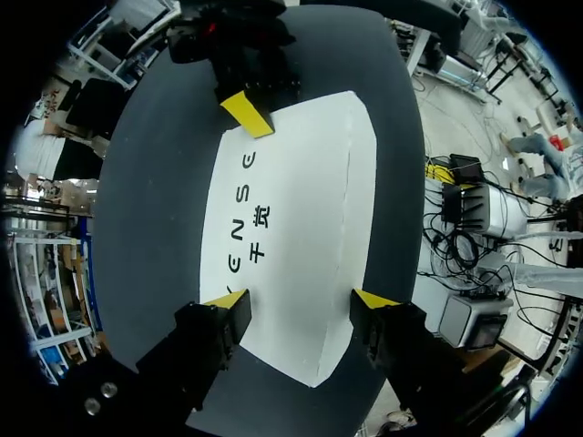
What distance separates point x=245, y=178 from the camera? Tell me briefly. 13.9 cm, roughly.
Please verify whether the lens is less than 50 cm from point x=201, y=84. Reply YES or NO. YES.
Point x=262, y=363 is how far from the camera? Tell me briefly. Depth: 20.0 cm.
